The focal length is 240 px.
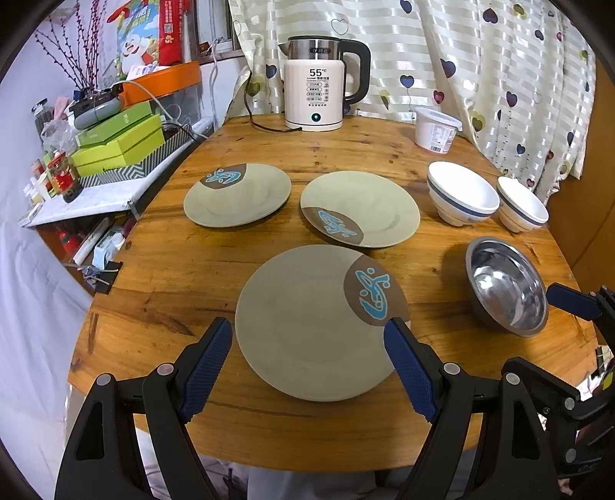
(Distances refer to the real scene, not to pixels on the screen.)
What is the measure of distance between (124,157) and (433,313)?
0.60m

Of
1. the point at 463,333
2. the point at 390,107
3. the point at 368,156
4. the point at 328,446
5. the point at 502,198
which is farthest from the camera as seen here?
the point at 390,107

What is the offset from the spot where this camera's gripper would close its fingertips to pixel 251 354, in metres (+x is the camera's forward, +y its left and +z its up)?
(0.042, 0.042, -0.041)

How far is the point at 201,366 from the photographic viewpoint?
76 millimetres

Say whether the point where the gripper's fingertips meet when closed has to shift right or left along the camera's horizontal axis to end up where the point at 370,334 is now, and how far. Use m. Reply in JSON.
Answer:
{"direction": "right", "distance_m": 0.055}

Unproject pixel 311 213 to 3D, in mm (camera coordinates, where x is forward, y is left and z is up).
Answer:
(267, -7, 51)

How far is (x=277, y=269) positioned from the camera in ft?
0.74

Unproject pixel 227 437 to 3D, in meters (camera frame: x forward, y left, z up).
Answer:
(0.137, 0.061, -0.138)

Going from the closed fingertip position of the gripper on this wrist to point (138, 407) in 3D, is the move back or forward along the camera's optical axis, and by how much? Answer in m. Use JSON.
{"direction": "back", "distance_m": 0.075}

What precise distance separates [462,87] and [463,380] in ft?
2.52

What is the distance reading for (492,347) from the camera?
0.17 m

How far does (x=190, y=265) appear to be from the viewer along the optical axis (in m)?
0.24

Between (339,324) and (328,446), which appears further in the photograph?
(339,324)

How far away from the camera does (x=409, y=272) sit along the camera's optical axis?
23.6cm

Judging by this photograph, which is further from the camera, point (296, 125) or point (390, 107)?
point (390, 107)

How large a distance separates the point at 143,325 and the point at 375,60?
81.1cm

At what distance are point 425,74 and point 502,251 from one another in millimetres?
644

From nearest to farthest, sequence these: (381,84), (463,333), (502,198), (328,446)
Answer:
(328,446) → (463,333) → (502,198) → (381,84)

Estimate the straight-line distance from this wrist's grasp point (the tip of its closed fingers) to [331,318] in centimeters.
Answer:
7.6

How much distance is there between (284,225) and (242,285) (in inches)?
3.70

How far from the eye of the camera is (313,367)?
0.562ft

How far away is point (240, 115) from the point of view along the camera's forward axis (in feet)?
2.03

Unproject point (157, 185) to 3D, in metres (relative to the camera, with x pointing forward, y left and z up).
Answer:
(0.442, 0.335, 0.164)

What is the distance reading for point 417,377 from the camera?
7.4cm

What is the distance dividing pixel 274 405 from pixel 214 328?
101mm

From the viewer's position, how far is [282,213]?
0.30 meters

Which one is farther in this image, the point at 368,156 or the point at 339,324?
the point at 368,156
